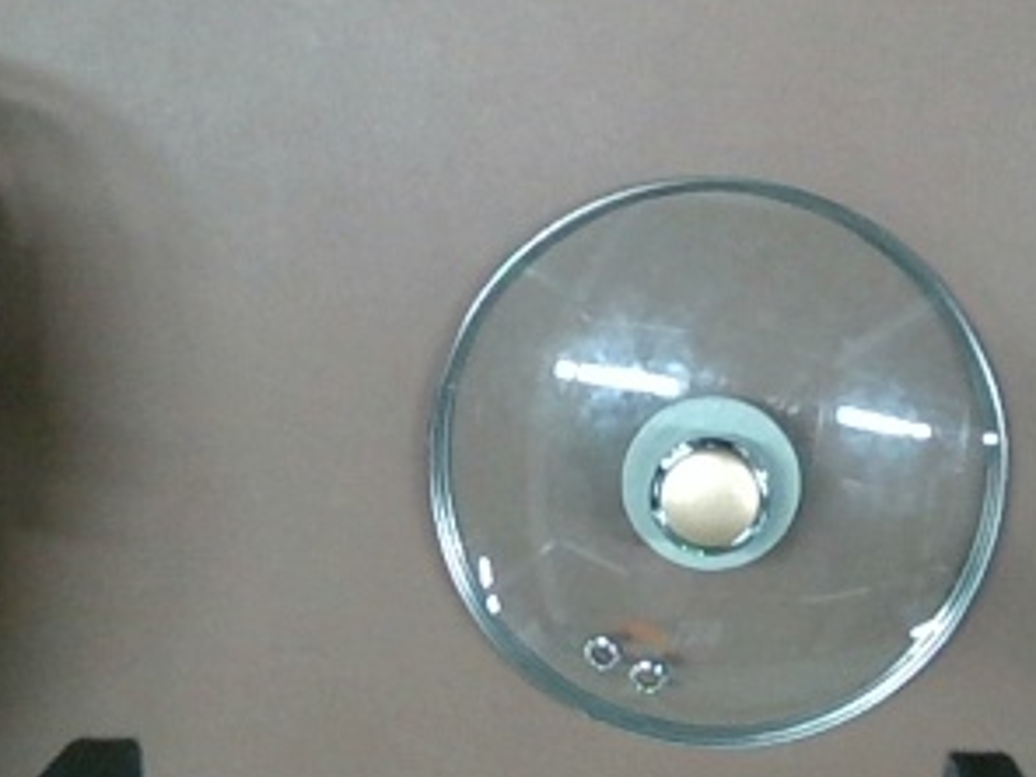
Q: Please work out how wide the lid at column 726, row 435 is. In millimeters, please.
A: 240
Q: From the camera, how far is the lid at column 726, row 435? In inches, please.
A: 20.7
